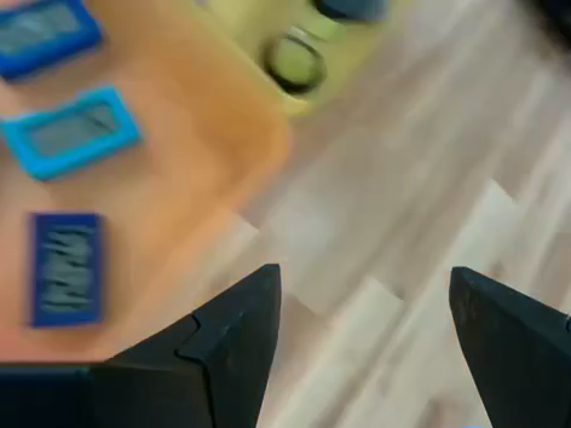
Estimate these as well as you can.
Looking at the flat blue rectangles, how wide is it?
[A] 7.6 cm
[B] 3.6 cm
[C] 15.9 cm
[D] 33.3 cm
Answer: B
